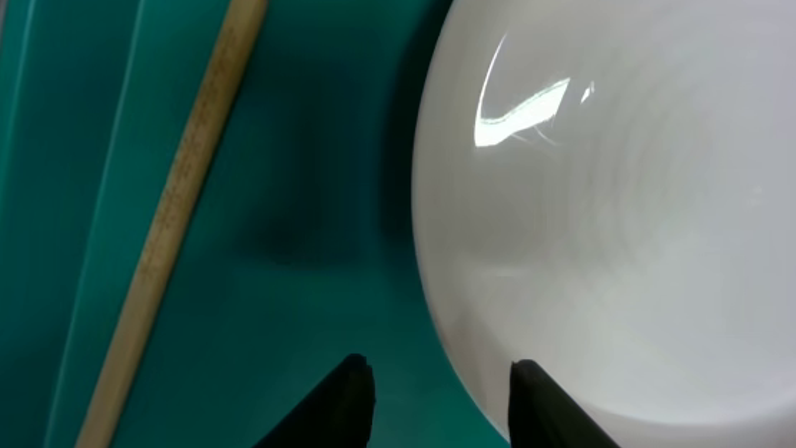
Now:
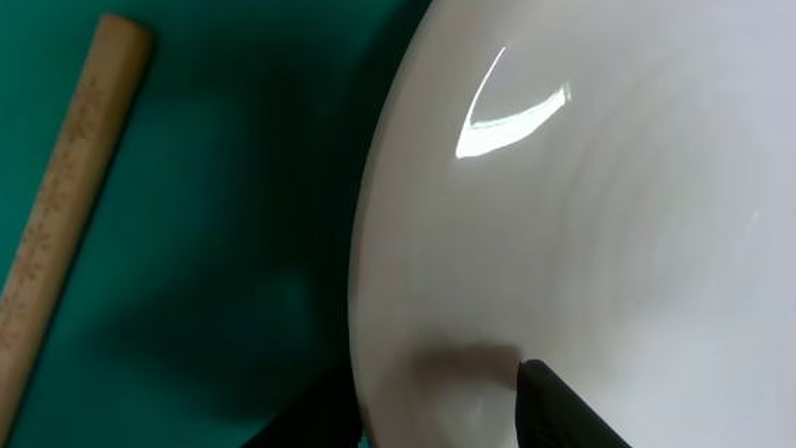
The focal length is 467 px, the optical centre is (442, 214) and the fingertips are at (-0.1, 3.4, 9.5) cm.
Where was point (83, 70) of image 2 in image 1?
[224, 21]
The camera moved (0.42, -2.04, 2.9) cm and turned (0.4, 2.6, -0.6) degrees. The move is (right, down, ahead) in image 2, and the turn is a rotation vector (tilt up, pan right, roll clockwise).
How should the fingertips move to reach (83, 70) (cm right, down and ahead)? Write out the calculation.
In image 1: (224, 21)
Lens distortion: small
Corrected for the turn = (224, 21) rotated by (-0.4, -2.6, 0.6) degrees = (200, 18)
Parallax in x = 200 − 83 = 117 px
Pixels from centre = 200 − 442 = -242 px
Depth = (focal length × move right − pixels from centre × move ahead) ÷ parallax = (467 × 0.42 − (-242) × 2.9) ÷ 117 = (196.14 − (-701.8)) ÷ 117 = 897.94 ÷ 117 = 7.7 cm
Right of the camera = (x − centre x) × depth ÷ focal length = (83 − 442) × 7.7 ÷ 467 = -5.9 cm
Down from the camera = (y − centre y) × depth ÷ focal length = (70 − 214) × 7.7 ÷ 467 = -2.4 cm
From the fingertips = (right, down, depth) − fingertips = (-5.9, -2.4, 7.7) − (-0.1, 3.4, 9.5) = (-5.8, -5.8, -1.8) cm
Between the fingers? no
